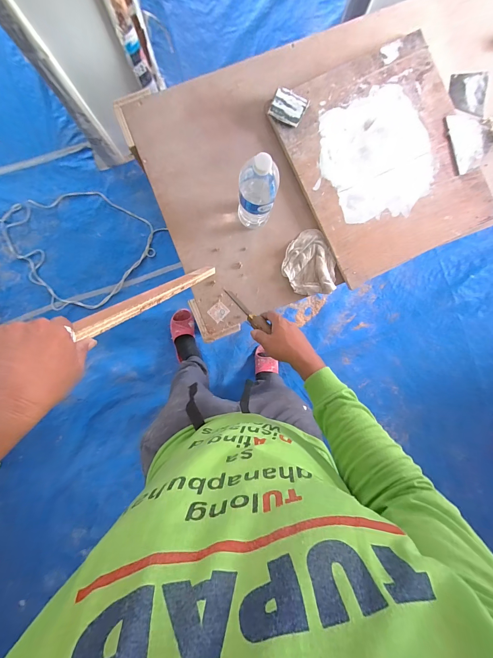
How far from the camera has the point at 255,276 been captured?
74.4 cm

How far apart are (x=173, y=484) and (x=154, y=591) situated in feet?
0.344

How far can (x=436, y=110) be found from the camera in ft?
2.370

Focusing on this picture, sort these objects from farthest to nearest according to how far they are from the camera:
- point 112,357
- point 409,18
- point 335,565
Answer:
1. point 112,357
2. point 409,18
3. point 335,565

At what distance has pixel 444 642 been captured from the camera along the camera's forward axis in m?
0.166

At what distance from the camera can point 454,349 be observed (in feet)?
5.015

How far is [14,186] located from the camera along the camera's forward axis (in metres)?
1.360

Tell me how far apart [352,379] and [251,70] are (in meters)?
1.285

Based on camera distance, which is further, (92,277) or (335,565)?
(92,277)

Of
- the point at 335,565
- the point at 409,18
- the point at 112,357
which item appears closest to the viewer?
the point at 335,565

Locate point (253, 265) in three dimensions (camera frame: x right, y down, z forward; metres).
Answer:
(0.019, -0.162, 0.741)

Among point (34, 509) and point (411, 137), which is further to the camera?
point (34, 509)

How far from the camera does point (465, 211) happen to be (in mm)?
739

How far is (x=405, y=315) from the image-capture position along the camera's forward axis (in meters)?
1.493

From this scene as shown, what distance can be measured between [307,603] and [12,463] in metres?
1.731

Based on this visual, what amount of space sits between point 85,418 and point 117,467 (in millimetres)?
305

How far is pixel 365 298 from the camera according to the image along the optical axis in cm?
149.3

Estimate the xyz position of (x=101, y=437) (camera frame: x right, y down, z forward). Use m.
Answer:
(-0.726, 0.544, 1.449)

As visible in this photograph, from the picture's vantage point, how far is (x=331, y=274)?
29.20 inches

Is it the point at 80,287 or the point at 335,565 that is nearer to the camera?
the point at 335,565

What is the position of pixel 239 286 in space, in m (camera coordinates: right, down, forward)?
(-0.019, -0.109, 0.740)

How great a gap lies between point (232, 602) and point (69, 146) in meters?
1.836

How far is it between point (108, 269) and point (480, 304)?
1924 millimetres
